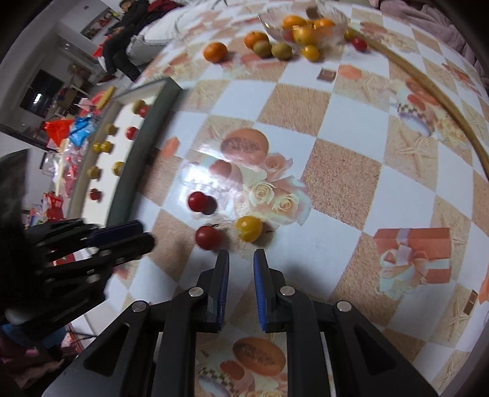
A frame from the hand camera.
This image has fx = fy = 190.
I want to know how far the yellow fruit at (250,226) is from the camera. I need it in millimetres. It's roughly 147 millimetres from the lens.
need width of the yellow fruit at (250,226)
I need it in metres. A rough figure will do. It's about 0.02 metres across.
